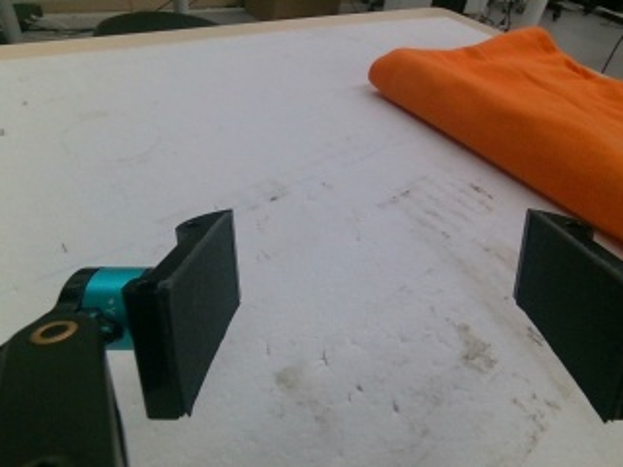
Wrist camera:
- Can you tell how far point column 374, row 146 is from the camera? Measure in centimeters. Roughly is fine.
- 27cm
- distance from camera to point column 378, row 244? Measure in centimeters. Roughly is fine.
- 21cm
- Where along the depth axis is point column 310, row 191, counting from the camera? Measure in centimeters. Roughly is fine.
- 23cm
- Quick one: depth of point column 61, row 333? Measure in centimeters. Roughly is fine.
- 7cm
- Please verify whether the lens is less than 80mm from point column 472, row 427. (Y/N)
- N
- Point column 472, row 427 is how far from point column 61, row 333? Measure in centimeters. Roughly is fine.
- 13cm
